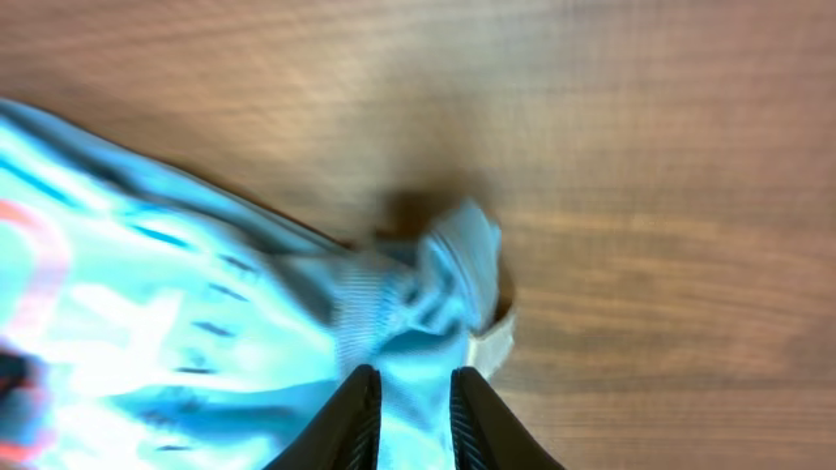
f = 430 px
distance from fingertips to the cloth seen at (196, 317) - 15.4 centimetres
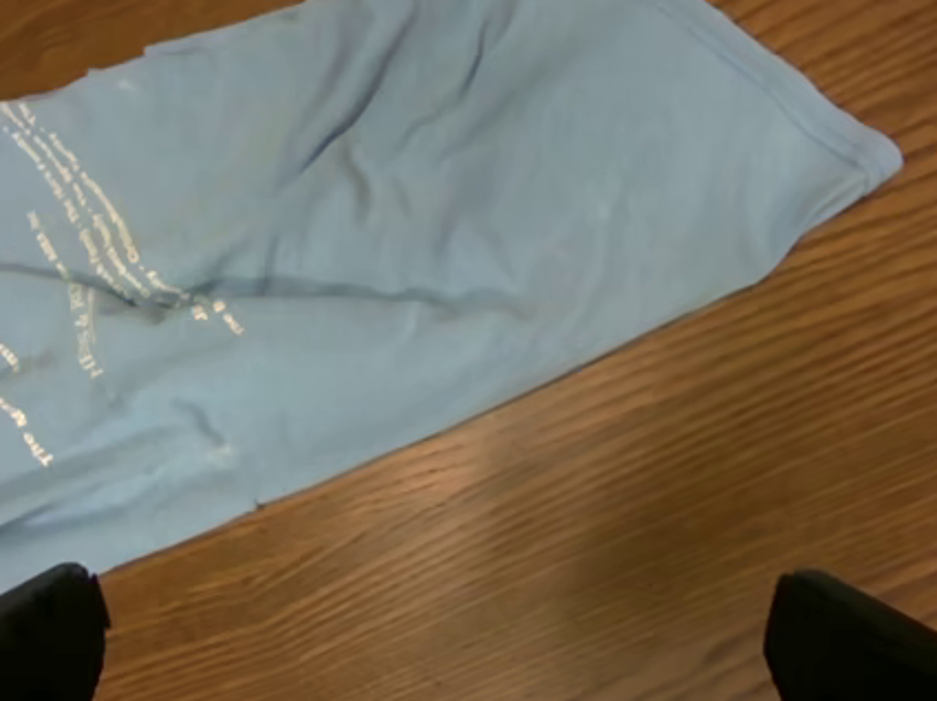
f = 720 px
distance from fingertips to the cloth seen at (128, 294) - 28.3 centimetres
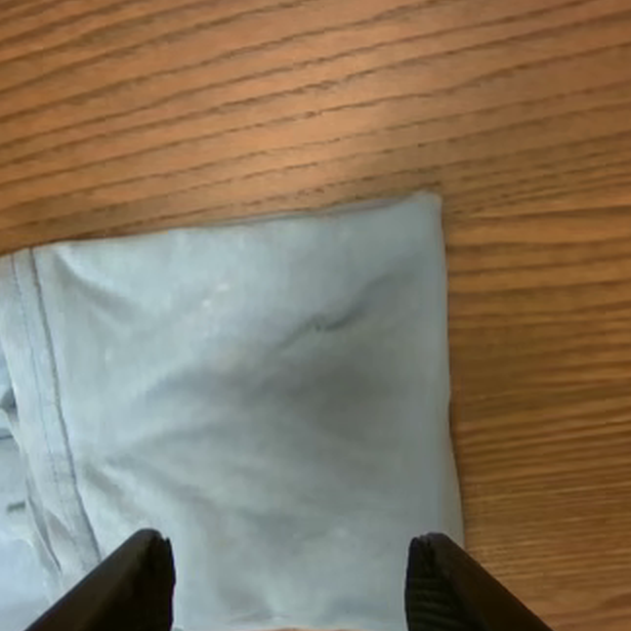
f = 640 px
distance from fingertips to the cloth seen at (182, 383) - 17.2 centimetres
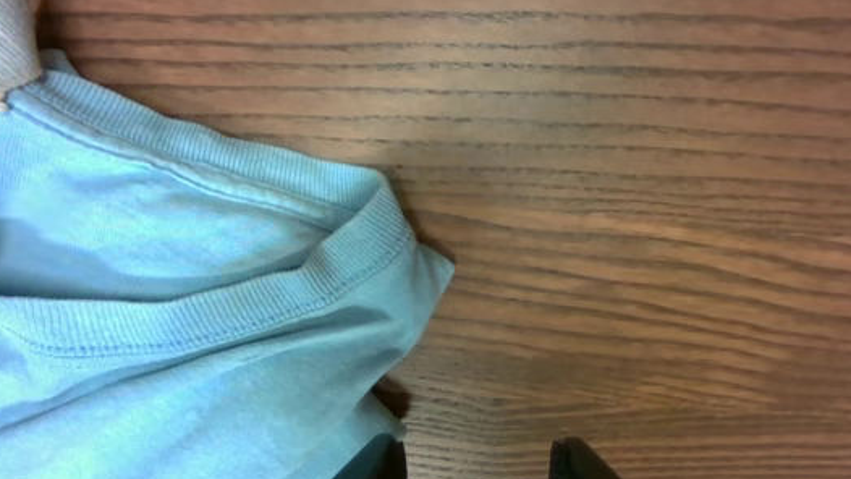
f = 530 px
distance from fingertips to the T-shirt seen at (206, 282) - 12.4 centimetres
